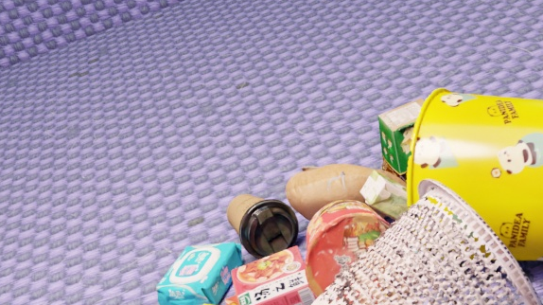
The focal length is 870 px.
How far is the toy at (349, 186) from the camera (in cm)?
127.6
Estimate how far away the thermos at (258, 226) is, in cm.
133.6
